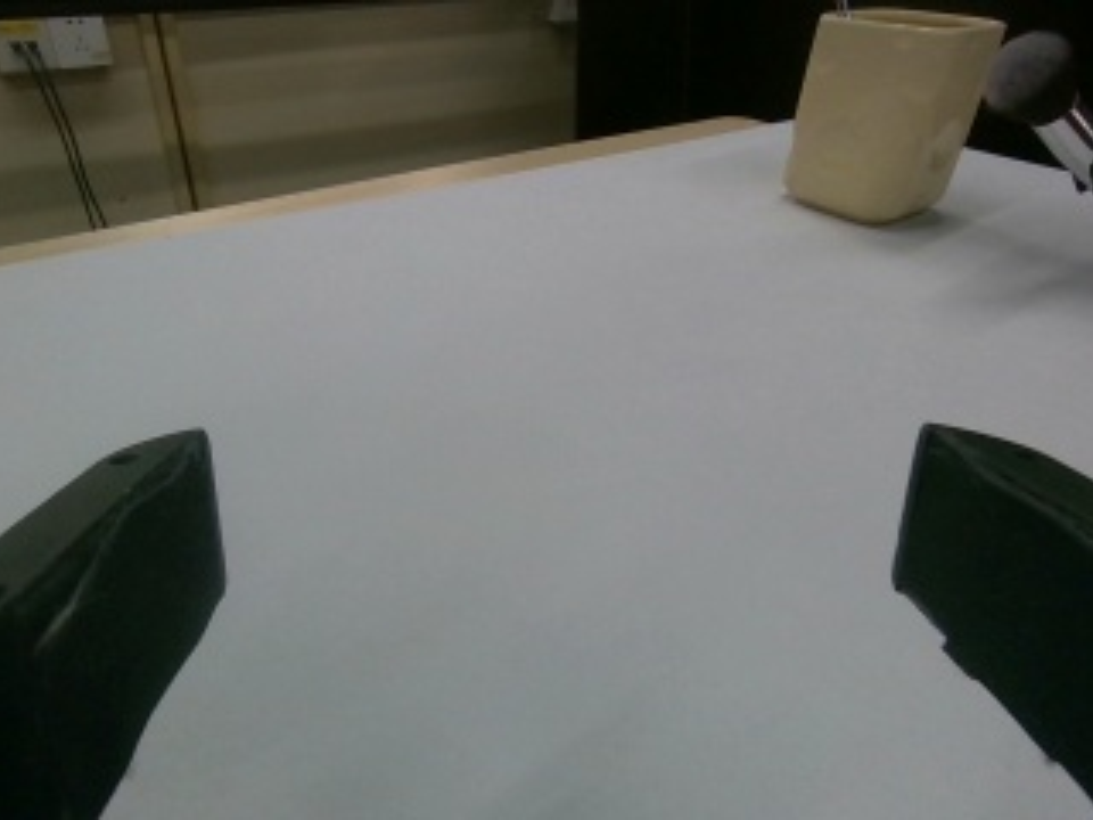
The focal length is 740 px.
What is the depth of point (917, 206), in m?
0.45
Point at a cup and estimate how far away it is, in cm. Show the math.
Position in the image: (900, 59)
Edges: (805, 90), (967, 130)
Size in the image = sqrt((967 - 805)**2 + (130 - 90)**2) = 167 px
Actual size ~ 9.6 cm
Depth = focal length * actual size / size in the image = 740 * 9.6 / 167 = 42.5 cm
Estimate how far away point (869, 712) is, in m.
0.18
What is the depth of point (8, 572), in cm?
6.4
